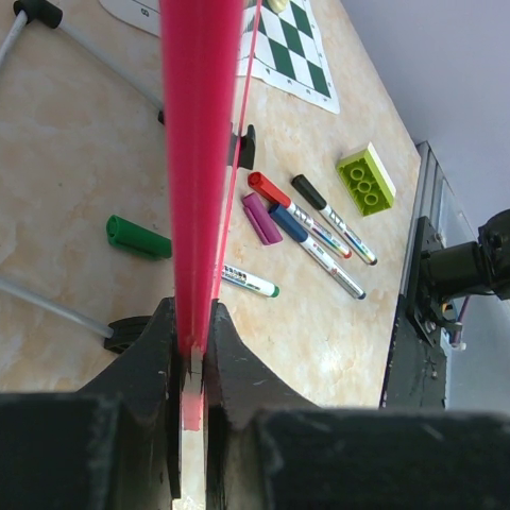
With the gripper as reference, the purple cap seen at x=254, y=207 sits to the right.
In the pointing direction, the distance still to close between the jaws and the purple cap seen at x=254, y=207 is 6 in.
